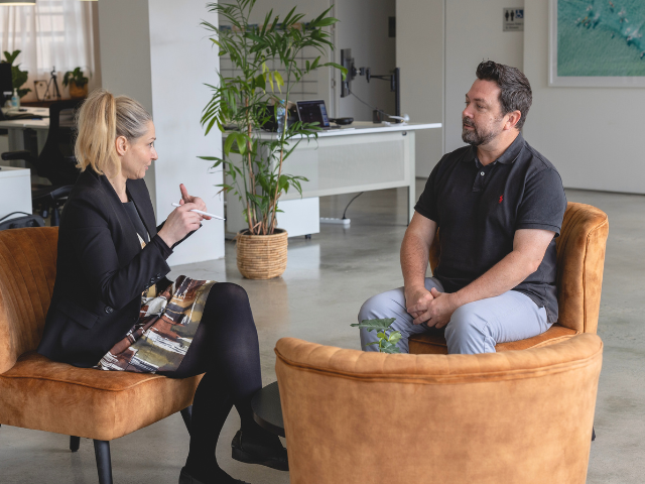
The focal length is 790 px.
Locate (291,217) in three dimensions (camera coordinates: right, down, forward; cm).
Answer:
(-23, -19, 594)

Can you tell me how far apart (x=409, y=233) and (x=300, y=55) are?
8589mm

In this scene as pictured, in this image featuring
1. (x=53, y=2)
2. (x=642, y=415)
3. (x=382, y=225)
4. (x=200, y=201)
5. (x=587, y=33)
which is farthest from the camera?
(x=53, y=2)

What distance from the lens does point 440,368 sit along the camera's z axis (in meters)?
1.19

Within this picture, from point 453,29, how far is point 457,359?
335 inches

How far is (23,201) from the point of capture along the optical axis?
3.99m

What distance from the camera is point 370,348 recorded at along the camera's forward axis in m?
2.33

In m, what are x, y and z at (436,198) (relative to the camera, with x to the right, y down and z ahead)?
(0.38, -0.14, 2.60)

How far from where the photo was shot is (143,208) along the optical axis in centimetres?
234

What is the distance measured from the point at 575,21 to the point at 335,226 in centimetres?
361

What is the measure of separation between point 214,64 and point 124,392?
3.62 metres

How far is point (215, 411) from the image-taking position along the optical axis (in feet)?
6.83

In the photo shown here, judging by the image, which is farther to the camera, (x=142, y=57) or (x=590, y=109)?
(x=590, y=109)

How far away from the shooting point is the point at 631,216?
6.85 meters

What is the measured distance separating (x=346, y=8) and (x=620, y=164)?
4160mm

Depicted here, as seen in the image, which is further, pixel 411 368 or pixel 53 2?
pixel 53 2

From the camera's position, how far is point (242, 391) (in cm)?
204

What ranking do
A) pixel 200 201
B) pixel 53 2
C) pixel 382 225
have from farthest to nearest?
pixel 53 2
pixel 382 225
pixel 200 201

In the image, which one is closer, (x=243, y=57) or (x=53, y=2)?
(x=243, y=57)

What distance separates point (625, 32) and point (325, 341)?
5.79m

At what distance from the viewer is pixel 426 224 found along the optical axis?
8.68 ft

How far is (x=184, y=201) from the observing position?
7.67 feet

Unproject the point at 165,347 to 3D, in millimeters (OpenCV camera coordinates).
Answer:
(-413, 277, 2075)
